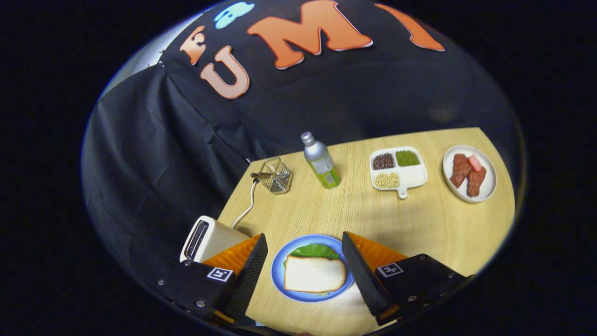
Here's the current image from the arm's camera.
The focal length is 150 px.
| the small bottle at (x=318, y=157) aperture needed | 5.9 cm |
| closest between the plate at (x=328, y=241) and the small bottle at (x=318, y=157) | the plate |
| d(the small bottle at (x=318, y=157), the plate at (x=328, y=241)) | 22.6 cm |
